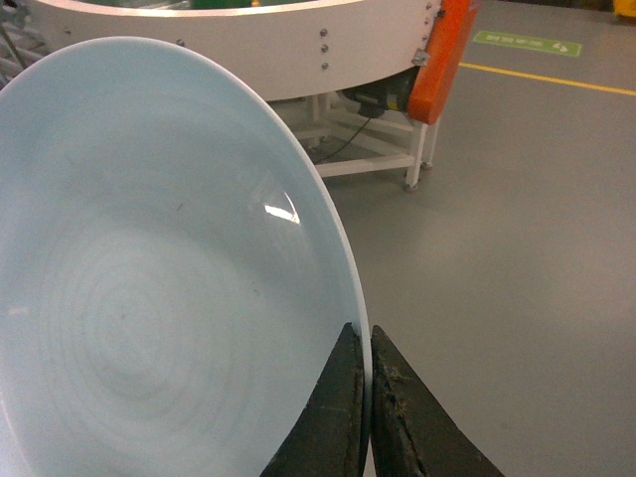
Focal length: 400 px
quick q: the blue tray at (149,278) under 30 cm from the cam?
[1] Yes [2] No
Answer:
[1] Yes
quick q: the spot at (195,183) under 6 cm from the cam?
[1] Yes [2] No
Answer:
[2] No
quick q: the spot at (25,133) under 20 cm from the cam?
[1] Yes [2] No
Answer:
[1] Yes
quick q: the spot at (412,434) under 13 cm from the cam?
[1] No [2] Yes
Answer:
[2] Yes
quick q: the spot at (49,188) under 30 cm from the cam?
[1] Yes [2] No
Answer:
[1] Yes
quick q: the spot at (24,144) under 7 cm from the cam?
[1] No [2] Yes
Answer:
[1] No
